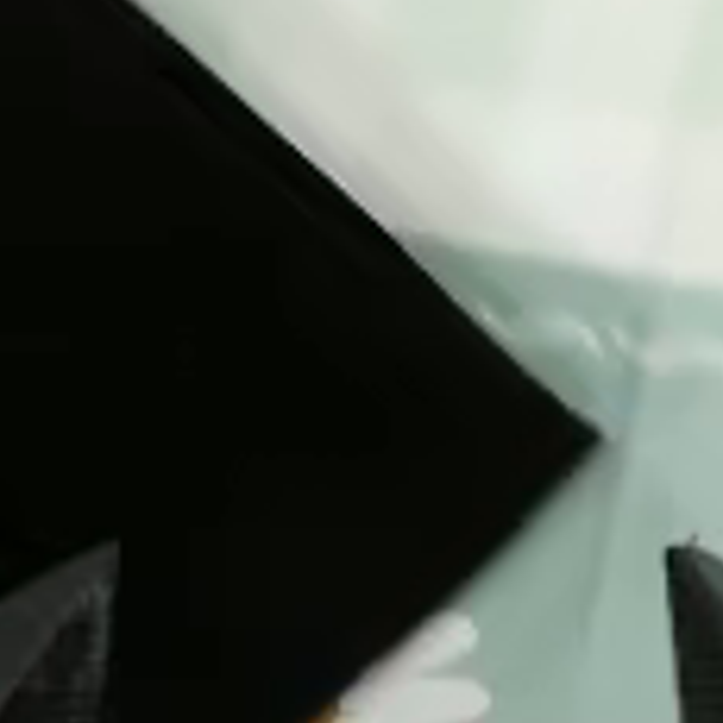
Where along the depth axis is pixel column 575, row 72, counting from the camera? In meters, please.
It's 0.361 m away.
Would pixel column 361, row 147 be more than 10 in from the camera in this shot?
Yes.
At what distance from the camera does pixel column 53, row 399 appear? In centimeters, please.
It's 39.2 cm away.
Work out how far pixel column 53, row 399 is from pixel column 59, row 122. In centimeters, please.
Straight line: 7.5 cm.
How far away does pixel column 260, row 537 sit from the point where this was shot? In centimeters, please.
It's 39.2 cm away.
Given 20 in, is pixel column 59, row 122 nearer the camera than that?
Yes.
